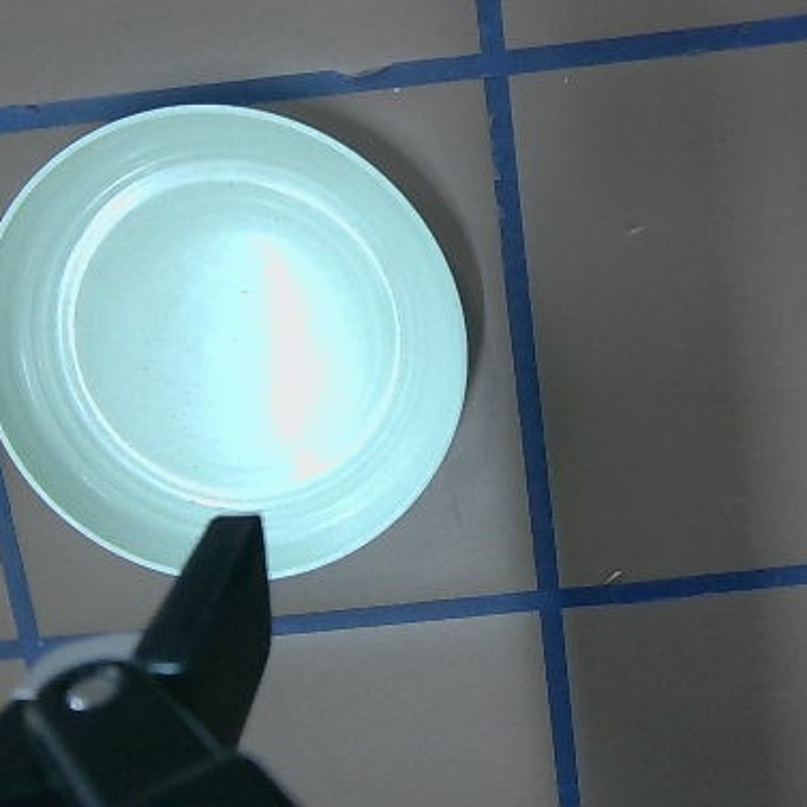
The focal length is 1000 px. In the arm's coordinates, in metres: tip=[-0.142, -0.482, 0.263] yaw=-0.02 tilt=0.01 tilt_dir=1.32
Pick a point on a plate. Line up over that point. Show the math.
Plate: at (217, 315)
Spot straight below the gripper: (534, 261)
Error right in the image ≈ -0.133 m
Error up in the image ≈ -0.020 m
Image right, in the arm's axes = (cos(yaw), sin(yaw)) = (cos(-0.02), sin(-0.02)) = (1.000, -0.020)
Image up, in the arm's axes = (-sin(yaw), cos(yaw)) = (0.020, 1.000)
Move = error right × image right + error up × image up = -0.133 × (1.000, -0.020) + (-0.020) × (0.020, 1.000) = (-0.133, -0.017) m
Goal = tip + move = (-0.142, -0.482) + (-0.133, -0.017) = (-0.275, -0.499) m
Length of the move = √((-0.133)² + (-0.017)²) = 0.134 m
Already lined up (within 0.02 m)? 0.134 ≥ 0.02, so no
